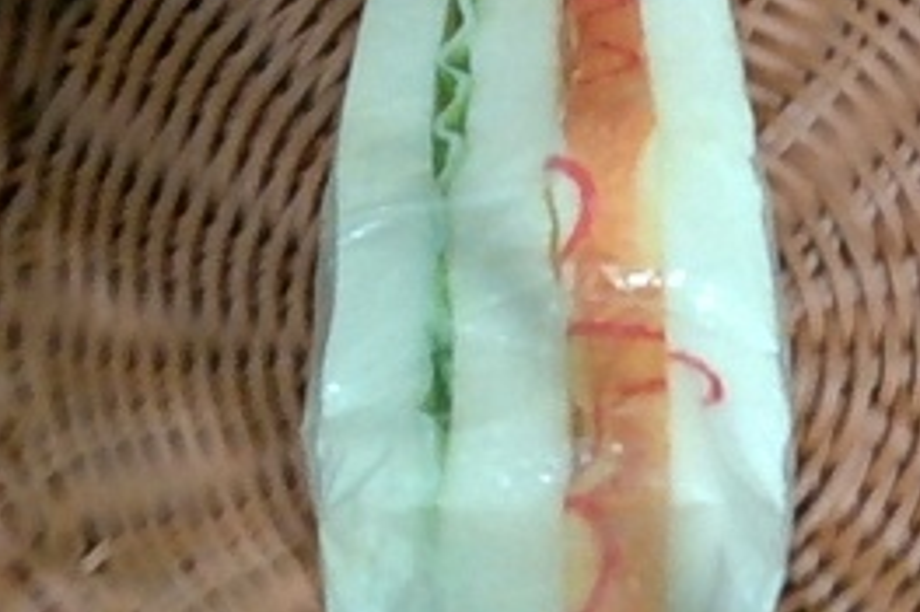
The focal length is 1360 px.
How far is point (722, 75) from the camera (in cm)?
16.4
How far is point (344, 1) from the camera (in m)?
0.221
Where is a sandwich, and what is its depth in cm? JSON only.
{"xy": [550, 501], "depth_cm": 13.6}
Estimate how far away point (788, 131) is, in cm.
22.2
